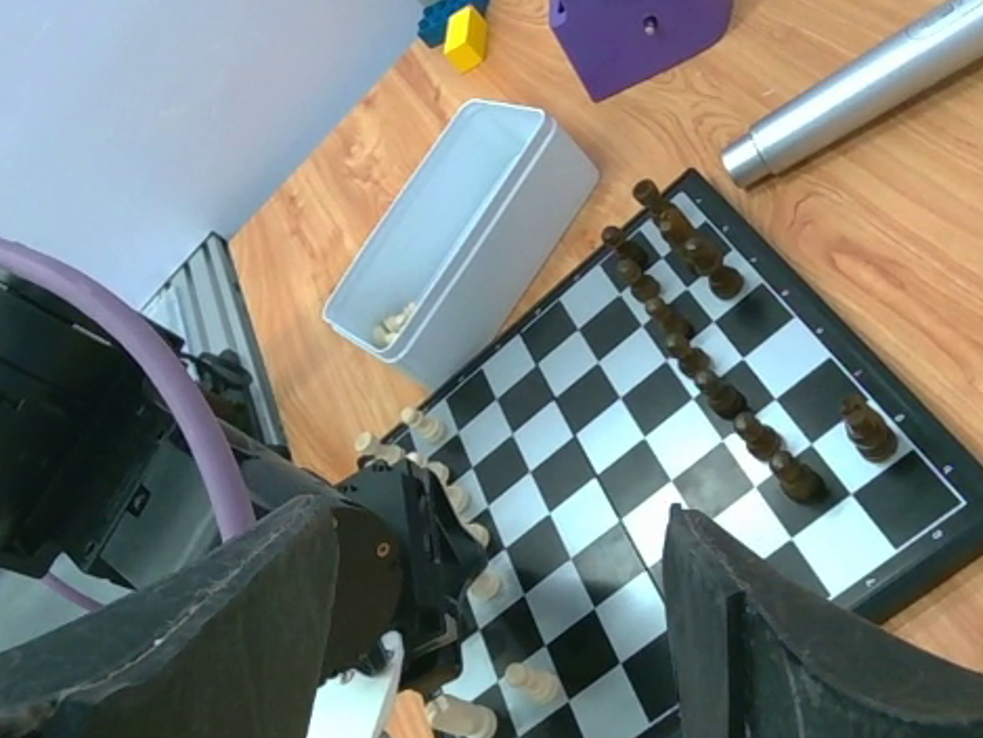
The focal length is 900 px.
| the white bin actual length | 183 millimetres |
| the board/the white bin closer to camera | The board |
